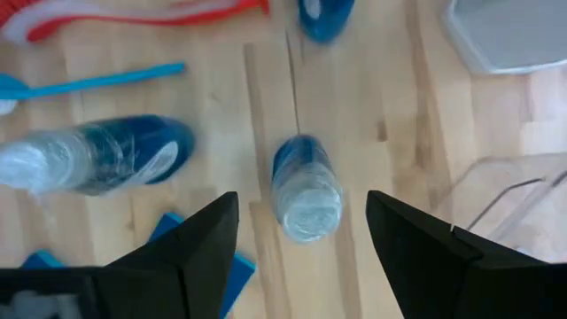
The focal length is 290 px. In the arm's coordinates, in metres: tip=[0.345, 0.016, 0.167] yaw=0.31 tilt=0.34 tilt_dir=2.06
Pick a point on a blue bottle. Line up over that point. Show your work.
Blue bottle: pixel (91, 159)
Where the gripper would land: (308, 199)
Gap right in the image: about -0.112 m
Gap up in the image: about 0.016 m
Image right, in the arm's axes = (cos(yaw), sin(yaw)) = (cos(0.31), sin(0.31)) = (0.952, 0.305)
Image up, in the arm's axes = (-sin(yaw), cos(yaw)) = (-0.305, 0.952)
Move = gap right * image right + gap up * image up = -0.112 * (0.952, 0.305) + 0.016 * (-0.305, 0.952) = (-0.112, -0.019) m
Goal = tip + move = (0.345, 0.016) + (-0.112, -0.019) = (0.233, -0.003) m
Length of the move = sqrt((-0.112)^2 + (-0.019)^2) = 0.114 m
Lined up before the move (within 0.02 m)? 0.114 >= 0.02, so no
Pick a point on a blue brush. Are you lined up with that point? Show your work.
Blue brush: pixel (16, 91)
Where the gripper would land: (308, 199)
Gap right in the image: about -0.269 m
Gap up in the image: about 0.076 m
Image right, in the arm's axes = (cos(yaw), sin(yaw)) = (cos(0.31), sin(0.31)) = (0.952, 0.305)
Image up, in the arm's axes = (-sin(yaw), cos(yaw)) = (-0.305, 0.952)
Move = gap right * image right + gap up * image up = -0.269 * (0.952, 0.305) + 0.076 * (-0.305, 0.952) = (-0.279, -0.010) m
Goal = tip + move = (0.345, 0.016) + (-0.279, -0.010) = (0.066, 0.006) m
Length of the move = sqrt((-0.279)^2 + (-0.010)^2) = 0.279 m
Lined up (within 0.02 m)? 0.279 >= 0.02, so no
